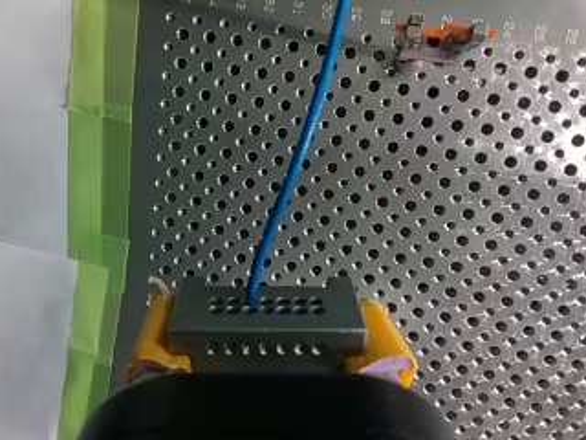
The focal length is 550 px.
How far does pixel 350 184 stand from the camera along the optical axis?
1.344 ft

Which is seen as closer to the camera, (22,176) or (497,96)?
(497,96)

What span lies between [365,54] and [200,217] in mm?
170

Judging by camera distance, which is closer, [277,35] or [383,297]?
[277,35]

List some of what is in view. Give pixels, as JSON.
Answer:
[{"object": "grey connector", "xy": [266, 319]}]

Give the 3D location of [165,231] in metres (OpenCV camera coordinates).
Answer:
(-0.101, 0.009, 0.431)

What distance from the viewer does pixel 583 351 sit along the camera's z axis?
0.420 metres

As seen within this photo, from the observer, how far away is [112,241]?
437 mm

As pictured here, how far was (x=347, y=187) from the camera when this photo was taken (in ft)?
1.346

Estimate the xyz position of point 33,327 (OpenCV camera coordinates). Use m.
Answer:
(-0.225, 0.093, 0.466)

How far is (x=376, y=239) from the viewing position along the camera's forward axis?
1.366 ft

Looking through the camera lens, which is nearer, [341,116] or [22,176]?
[341,116]

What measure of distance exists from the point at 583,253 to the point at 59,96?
15.82 inches

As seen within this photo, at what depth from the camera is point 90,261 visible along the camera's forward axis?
17.45 inches

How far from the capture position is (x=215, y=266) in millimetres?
433

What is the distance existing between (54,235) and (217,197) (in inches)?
5.61

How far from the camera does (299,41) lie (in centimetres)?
39.2

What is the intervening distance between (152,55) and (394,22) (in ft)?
0.567
